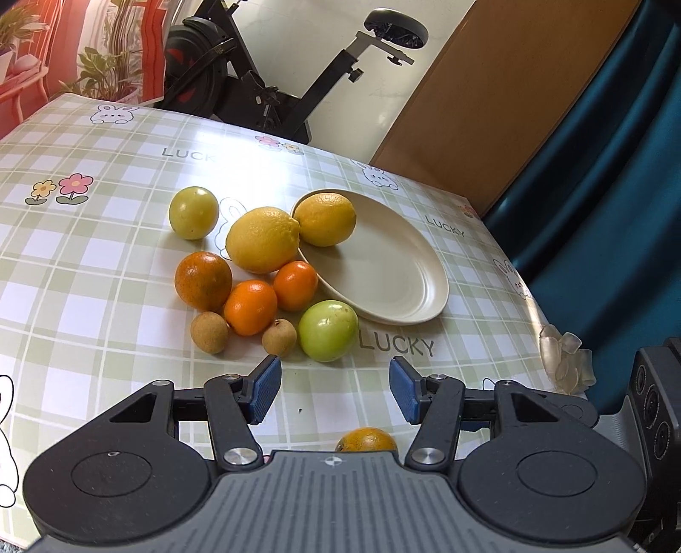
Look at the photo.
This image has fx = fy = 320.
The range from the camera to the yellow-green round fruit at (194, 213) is 24.1 cm.
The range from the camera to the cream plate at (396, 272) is 36.4 cm.
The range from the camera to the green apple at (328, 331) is 22.5 cm.
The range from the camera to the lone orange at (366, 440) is 18.5 cm.
